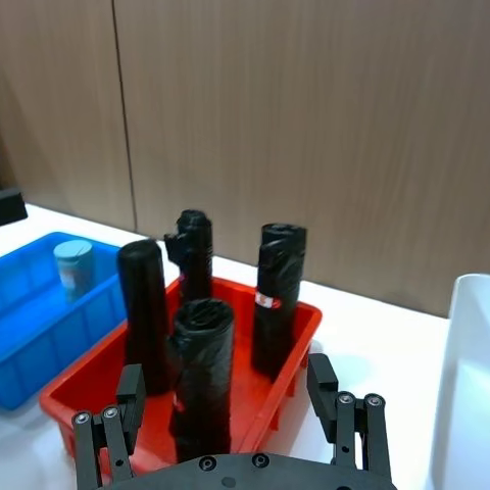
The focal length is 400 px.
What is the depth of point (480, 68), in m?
0.407
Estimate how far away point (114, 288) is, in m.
0.490
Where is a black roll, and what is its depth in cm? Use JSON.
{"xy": [203, 324], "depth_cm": 26.8}
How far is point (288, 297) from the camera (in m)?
0.403
